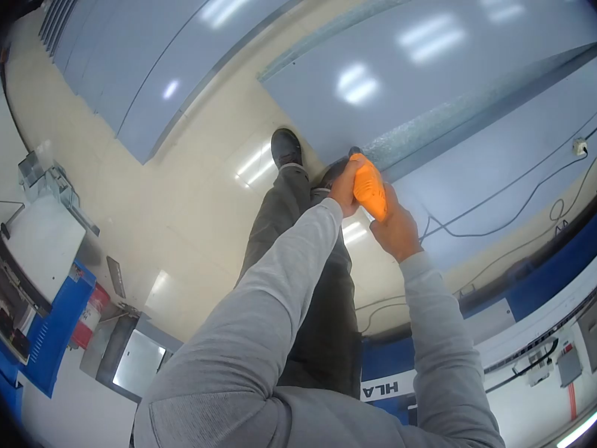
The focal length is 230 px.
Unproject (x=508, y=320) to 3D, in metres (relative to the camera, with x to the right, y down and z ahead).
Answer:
(1.376, 0.660, 0.936)

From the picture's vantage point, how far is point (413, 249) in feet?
1.285

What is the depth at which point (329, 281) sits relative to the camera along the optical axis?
0.555 meters

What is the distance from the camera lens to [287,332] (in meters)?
0.266

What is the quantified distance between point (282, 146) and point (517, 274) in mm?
1885

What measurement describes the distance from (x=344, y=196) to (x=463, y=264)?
119.8 centimetres

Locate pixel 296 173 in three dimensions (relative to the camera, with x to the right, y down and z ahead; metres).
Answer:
(-0.006, -0.176, 0.792)

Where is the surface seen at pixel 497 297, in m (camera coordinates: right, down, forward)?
(1.581, 0.610, 1.260)

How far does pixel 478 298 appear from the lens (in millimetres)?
1328

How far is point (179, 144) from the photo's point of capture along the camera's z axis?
866 mm

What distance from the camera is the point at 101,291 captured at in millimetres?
1993

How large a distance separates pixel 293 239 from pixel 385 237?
18.0cm

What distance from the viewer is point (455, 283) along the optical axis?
1238mm

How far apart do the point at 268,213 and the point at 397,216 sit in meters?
0.384

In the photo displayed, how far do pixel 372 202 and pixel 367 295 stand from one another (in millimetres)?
1271

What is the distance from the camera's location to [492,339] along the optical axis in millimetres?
861

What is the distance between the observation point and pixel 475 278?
1.215 meters
